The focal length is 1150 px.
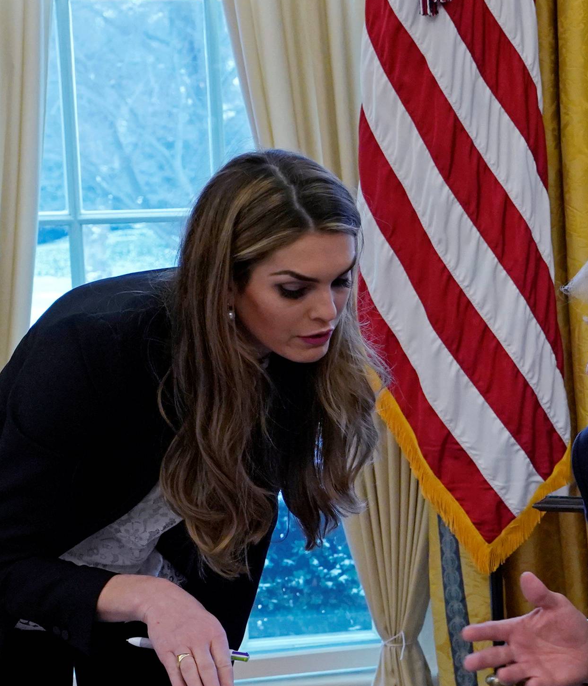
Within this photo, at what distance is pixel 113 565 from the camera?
6.76 ft

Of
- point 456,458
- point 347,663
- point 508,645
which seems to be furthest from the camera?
point 347,663

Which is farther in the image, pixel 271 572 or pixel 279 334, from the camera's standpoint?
pixel 271 572

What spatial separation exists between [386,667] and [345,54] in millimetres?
1818

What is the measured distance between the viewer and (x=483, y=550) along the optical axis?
301cm

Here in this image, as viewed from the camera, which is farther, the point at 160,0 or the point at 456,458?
the point at 160,0

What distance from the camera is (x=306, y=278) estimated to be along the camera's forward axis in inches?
72.3

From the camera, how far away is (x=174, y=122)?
3.67 meters

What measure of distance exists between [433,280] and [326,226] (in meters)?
1.32

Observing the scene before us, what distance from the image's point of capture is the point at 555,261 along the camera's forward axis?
3.39m

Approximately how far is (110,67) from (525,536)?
1923 millimetres

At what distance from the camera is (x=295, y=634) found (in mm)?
3739

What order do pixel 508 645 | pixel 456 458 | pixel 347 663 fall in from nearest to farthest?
pixel 508 645 < pixel 456 458 < pixel 347 663

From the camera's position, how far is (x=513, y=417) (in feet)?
10.1

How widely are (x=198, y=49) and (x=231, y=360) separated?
6.74 feet

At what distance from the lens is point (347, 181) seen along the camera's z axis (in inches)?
134

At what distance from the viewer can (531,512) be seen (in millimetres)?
3023

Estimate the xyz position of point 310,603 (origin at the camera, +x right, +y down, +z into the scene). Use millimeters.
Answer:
(54, 857, 3748)

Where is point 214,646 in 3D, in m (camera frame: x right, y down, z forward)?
(-0.11, 0.42, 1.56)

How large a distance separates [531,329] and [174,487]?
1.50 meters

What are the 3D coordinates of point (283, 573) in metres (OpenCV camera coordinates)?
(-0.04, 0.76, 3.75)

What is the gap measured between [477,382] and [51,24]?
62.2 inches

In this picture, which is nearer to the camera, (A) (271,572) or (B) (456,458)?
(B) (456,458)
